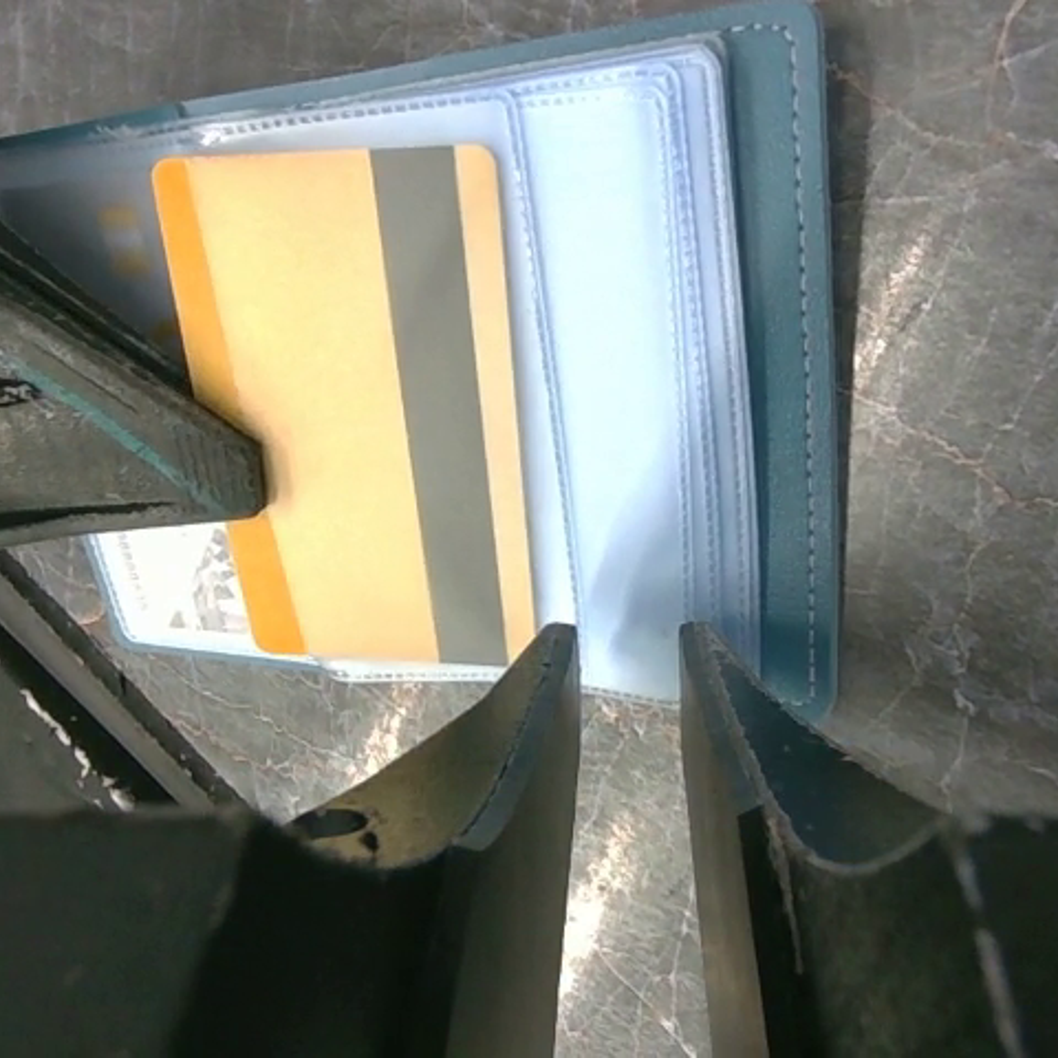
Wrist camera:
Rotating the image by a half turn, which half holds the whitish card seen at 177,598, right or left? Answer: right
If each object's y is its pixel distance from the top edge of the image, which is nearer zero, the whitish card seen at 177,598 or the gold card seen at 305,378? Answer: the gold card
